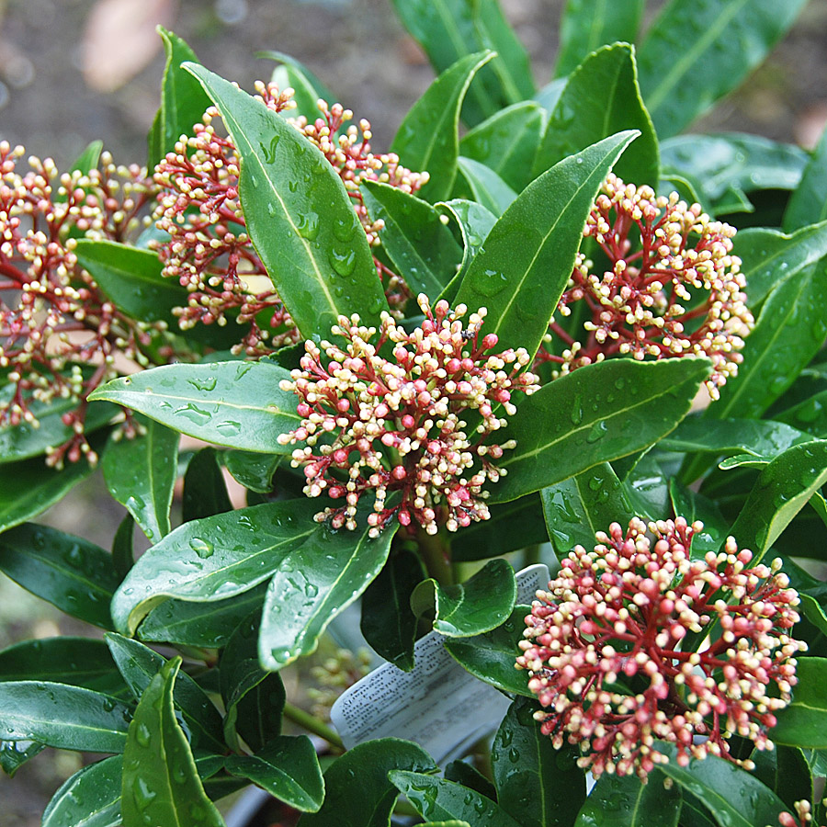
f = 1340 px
- For this image, determine the depth of the white label tag at pixel (x=429, y=696).
- Roughly 0.356m.
- From the camera, how far is the plant stem at pixel (x=312, y=725)?
- Roughly 0.409m.
- Give me the depth of the green leaf at pixel (x=298, y=218).
- Roughly 0.309m.
